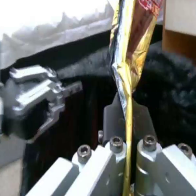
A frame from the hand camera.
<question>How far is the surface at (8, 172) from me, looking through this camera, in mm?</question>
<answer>I'd say 653 millimetres.</answer>
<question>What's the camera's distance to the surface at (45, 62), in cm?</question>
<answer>I'd say 66.9 centimetres.</answer>
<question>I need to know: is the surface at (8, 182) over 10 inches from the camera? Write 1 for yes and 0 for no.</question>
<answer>1</answer>
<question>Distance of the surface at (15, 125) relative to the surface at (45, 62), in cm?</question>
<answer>Best guess: 50.9 centimetres.</answer>
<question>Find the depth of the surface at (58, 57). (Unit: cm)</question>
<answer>It's 69.7 centimetres away.</answer>
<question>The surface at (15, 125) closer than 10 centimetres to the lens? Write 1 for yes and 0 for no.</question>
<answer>0</answer>
